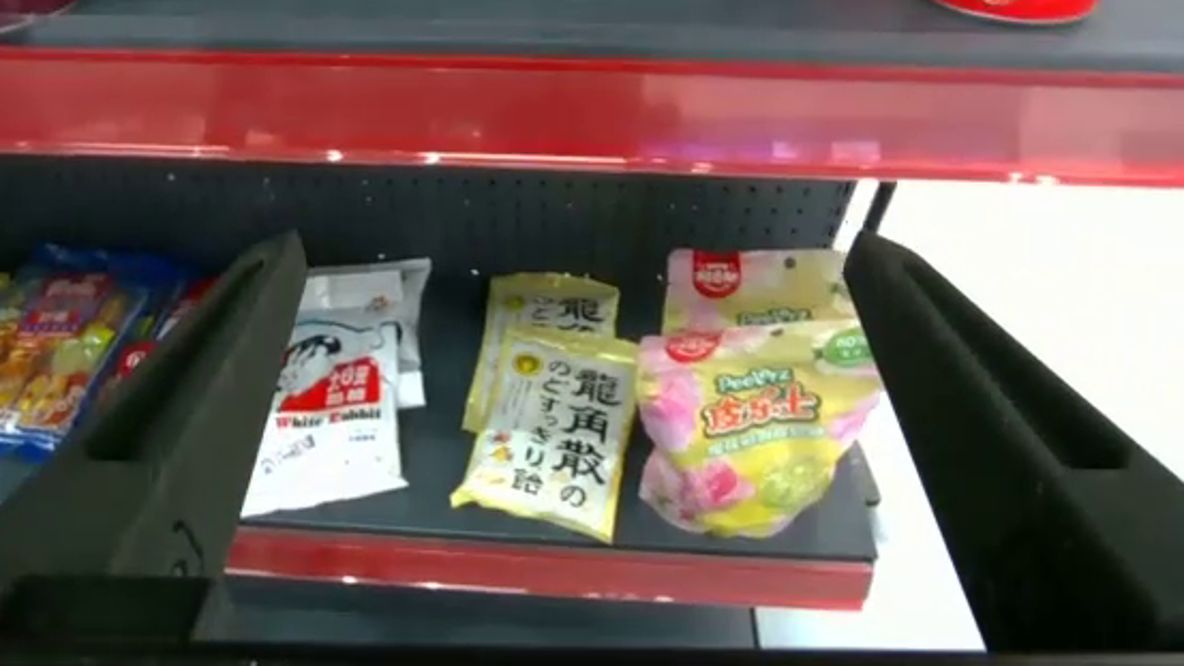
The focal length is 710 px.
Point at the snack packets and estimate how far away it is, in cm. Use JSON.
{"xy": [553, 431], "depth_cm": 60.7}
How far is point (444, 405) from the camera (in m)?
0.65
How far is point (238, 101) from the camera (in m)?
0.27
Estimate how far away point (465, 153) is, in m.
0.27
